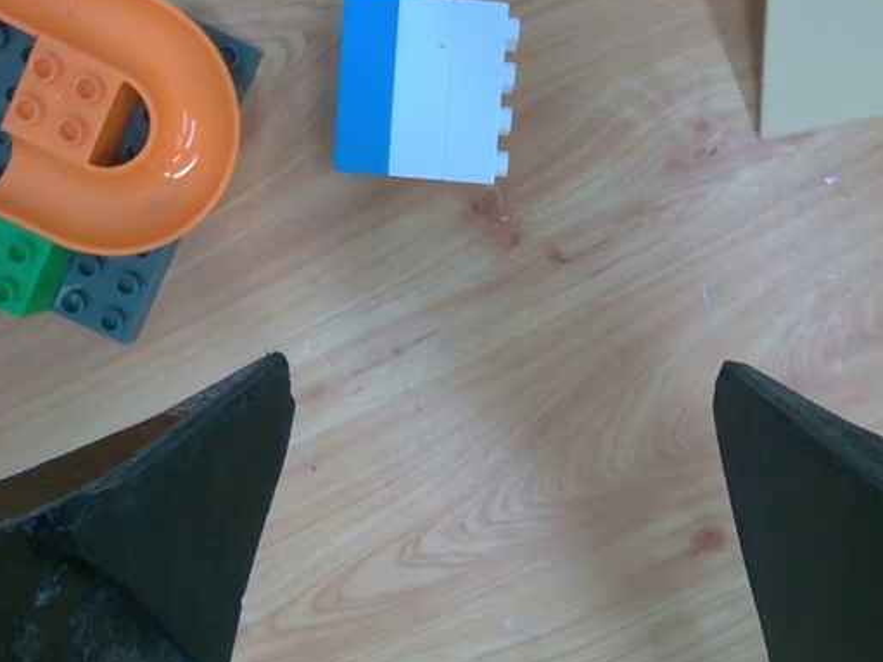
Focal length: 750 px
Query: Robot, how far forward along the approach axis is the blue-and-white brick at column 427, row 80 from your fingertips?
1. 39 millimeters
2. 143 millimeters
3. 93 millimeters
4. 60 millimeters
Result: 2
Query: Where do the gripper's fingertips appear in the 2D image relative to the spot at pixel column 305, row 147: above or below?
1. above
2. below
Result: 2
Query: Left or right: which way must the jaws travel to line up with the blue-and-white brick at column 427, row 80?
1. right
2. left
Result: 2
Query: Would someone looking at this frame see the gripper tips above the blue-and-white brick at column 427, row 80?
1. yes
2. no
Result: 2
